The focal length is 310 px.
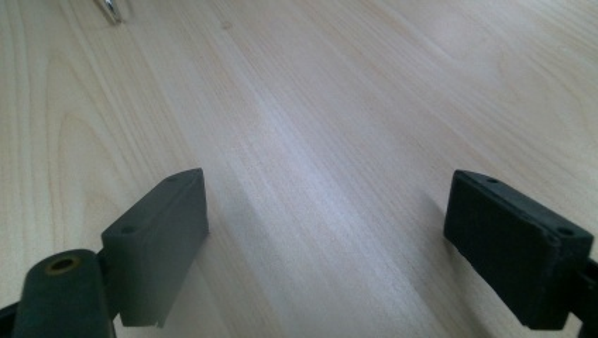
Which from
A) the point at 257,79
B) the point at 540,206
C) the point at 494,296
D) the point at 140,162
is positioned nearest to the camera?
the point at 540,206

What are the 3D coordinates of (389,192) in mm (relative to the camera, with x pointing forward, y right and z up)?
(107, 32, -8)

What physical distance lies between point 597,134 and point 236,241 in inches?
5.63

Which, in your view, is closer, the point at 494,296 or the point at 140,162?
the point at 494,296

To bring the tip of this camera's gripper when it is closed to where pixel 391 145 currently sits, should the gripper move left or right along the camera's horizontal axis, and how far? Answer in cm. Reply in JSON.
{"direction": "right", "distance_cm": 2.7}

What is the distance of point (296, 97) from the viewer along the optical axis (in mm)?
129

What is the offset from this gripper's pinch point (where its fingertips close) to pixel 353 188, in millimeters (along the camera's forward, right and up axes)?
(-4, 10, 0)

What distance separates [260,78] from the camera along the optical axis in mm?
135

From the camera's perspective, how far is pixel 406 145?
0.384 feet

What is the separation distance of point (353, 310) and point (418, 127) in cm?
7.3

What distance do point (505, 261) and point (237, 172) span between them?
0.273 ft

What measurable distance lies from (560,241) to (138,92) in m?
0.147

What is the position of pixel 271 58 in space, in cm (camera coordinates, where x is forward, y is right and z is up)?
(14.1, -1.2, 5.1)

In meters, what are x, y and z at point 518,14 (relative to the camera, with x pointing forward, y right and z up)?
(0.155, 0.112, 0.079)

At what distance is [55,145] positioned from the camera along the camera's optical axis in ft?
0.387

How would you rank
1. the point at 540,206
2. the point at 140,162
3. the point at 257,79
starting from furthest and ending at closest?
1. the point at 257,79
2. the point at 140,162
3. the point at 540,206

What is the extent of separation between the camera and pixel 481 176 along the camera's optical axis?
3.16 inches

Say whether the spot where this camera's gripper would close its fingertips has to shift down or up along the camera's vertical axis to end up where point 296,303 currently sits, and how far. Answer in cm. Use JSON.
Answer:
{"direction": "down", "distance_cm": 3.3}

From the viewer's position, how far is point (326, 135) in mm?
119

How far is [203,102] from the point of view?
0.421 ft

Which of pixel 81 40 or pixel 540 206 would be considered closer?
pixel 540 206

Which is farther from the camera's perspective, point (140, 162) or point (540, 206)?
point (140, 162)

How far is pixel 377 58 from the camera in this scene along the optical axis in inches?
5.53

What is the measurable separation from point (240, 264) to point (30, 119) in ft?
0.356

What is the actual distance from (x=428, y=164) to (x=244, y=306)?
3.15 inches

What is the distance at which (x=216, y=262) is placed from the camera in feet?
0.315

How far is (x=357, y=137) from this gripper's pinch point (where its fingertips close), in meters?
0.024
